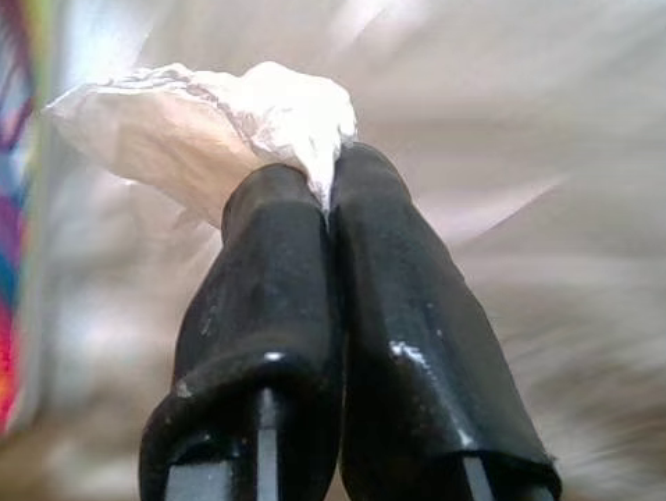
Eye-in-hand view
Of pixel (237, 152) and pixel (538, 114), the more distant from the viewpoint is pixel (538, 114).
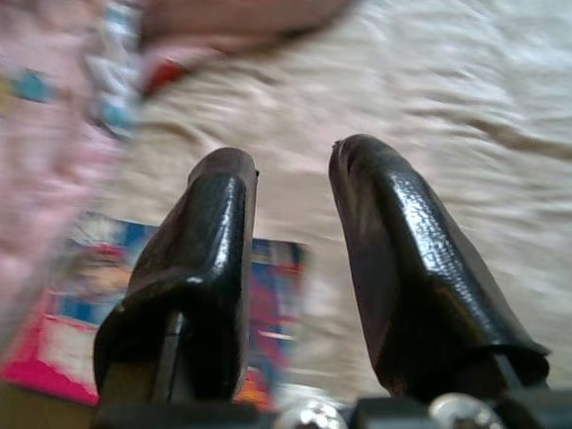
Of pixel (102, 291) and pixel (413, 205), the more distant from the viewpoint is pixel (102, 291).
